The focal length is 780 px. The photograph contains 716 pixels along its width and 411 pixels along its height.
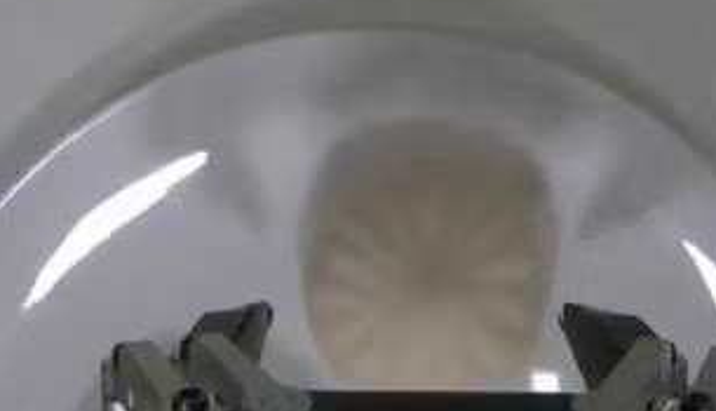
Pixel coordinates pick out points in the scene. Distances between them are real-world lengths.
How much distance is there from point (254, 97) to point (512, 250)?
3.75 inches

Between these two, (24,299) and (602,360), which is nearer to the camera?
(602,360)

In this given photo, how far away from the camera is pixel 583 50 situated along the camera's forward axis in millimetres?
266

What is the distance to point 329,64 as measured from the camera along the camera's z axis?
9.75 inches

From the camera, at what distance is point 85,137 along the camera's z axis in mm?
249

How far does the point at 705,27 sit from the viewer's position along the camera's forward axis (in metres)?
0.264

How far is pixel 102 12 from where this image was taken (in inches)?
10.70

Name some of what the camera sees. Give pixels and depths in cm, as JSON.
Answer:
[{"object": "plated baozi", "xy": [426, 252], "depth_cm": 22.8}]

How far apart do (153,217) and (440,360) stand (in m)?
0.106

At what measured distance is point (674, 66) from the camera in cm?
26.5

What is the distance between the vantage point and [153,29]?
271 millimetres

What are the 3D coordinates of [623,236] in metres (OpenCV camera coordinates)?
(0.088, 0.010, 0.257)

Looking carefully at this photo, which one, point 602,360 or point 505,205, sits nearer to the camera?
point 602,360

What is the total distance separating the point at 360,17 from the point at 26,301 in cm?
14.6

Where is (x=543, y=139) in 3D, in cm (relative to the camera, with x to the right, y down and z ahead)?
(6.0, -2.2, 25.1)

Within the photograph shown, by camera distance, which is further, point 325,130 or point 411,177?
point 325,130

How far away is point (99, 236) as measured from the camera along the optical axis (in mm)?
261

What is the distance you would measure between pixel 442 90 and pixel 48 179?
13.0cm
